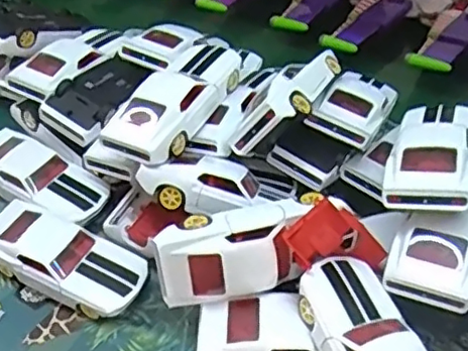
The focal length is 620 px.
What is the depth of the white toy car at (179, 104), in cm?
46.9
